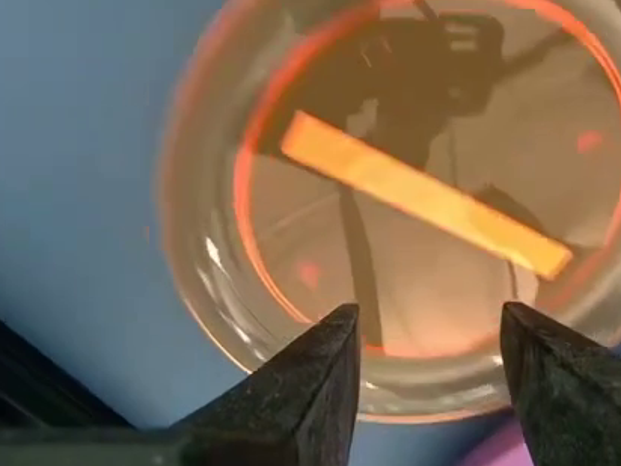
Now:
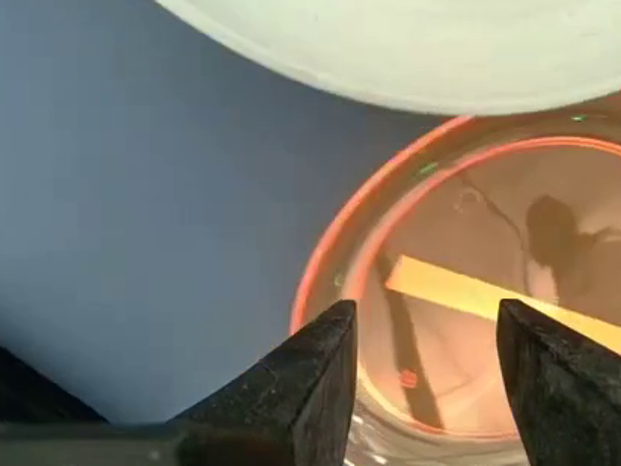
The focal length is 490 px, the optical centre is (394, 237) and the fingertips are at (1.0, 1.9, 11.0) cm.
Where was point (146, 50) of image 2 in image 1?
out of view
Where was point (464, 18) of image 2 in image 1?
out of view
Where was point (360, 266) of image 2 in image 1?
[248, 121]
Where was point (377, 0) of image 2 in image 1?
out of view
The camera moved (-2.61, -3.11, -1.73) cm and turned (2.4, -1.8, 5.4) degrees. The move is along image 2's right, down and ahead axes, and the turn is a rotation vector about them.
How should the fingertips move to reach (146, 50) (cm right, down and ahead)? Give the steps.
In image 1: out of view, so can't triangulate
Depth by eye: about 11.1 cm
Right of the camera = (x - centre x) * depth / focal length = (146 - 394) * 11.1 / 490 = -5.6 cm
Down from the camera = (y - centre y) * depth / focal length = (50 - 237) * 11.1 / 490 = -4.2 cm
Offset = (right, down, depth) - fingertips = (-5.6, -4.2, 11.1) - (1.0, 1.9, 11.0) = (-6.6, -6.1, 0.1) cm
Between the fingers? no
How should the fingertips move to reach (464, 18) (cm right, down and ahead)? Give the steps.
In image 1: out of view, so can't triangulate
Depth by eye: about 11.0 cm
Right of the camera = (x - centre x) * depth / focal length = (464 - 394) * 11.0 / 490 = 1.6 cm
Down from the camera = (y - centre y) * depth / focal length = (18 - 237) * 11.0 / 490 = -4.9 cm
Offset = (right, down, depth) - fingertips = (1.6, -4.9, 11.0) - (1.0, 1.9, 11.0) = (0.6, -6.8, 0.0) cm
Between the fingers? no
